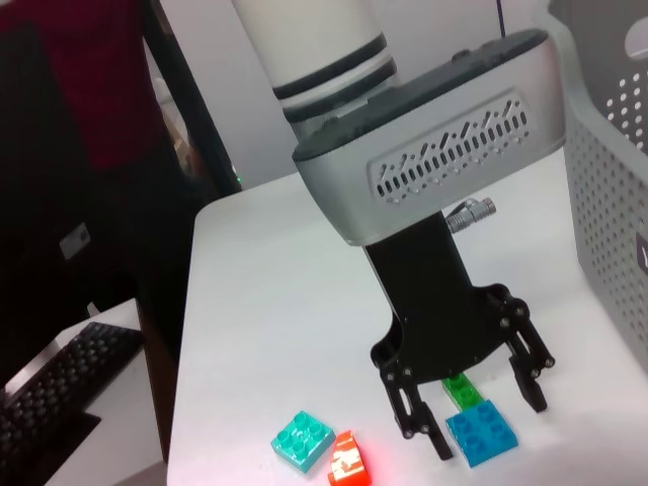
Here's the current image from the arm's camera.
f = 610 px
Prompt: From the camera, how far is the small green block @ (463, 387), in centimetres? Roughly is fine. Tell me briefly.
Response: Estimated at 39 cm.

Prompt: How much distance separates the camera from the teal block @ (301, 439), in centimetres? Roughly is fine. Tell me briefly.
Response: The depth is 40 cm.

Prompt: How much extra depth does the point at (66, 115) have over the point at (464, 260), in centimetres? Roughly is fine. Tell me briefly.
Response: About 28 cm further away.

